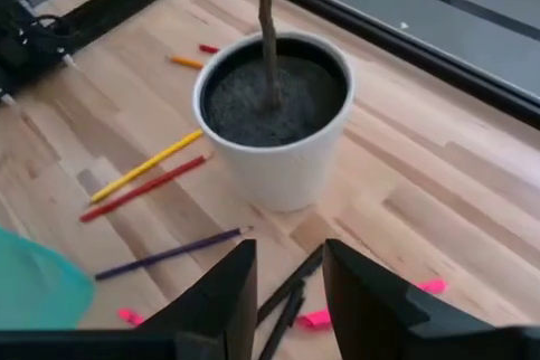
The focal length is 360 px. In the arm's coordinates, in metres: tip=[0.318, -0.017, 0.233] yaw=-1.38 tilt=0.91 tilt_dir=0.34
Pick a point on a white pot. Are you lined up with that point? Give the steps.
White pot: pixel (276, 113)
Spot straight below the gripper: (325, 353)
Error right in the image ≈ -0.022 m
Error up in the image ≈ 0.173 m
Image right, in the arm's axes = (cos(yaw), sin(yaw)) = (cos(-1.38), sin(-1.38)) = (0.190, -0.982)
Image up, in the arm's axes = (-sin(yaw), cos(yaw)) = (0.982, 0.190)
Move = error right · image right + error up · image up = -0.022 · (0.190, -0.982) + 0.173 · (0.982, 0.190) = (0.166, 0.054) m
Target = tip + move = (0.318, -0.017) + (0.166, 0.054) = (0.484, 0.037) m
Length of the move = √(0.166² + 0.054²) = 0.175 m
Lined up (within 0.02 m)? 0.175 ≥ 0.02, so no
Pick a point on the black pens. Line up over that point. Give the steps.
Black pens: pixel (285, 297)
Spot straight below the gripper: (325, 353)
Error right in the image ≈ -0.033 m
Error up in the image ≈ 0.049 m
Image right, in the arm's axes = (cos(yaw), sin(yaw)) = (cos(-1.38), sin(-1.38)) = (0.190, -0.982)
Image up, in the arm's axes = (-sin(yaw), cos(yaw)) = (0.982, 0.190)
Move = error right · image right + error up · image up = -0.033 · (0.190, -0.982) + 0.049 · (0.982, 0.190) = (0.042, 0.042) m
Target = tip + move = (0.318, -0.017) + (0.042, 0.042) = (0.360, 0.025) m
Length of the move = √(0.042² + 0.042²) = 0.059 m
Already lined up (within 0.02 m)? 0.059 ≥ 0.02, so no
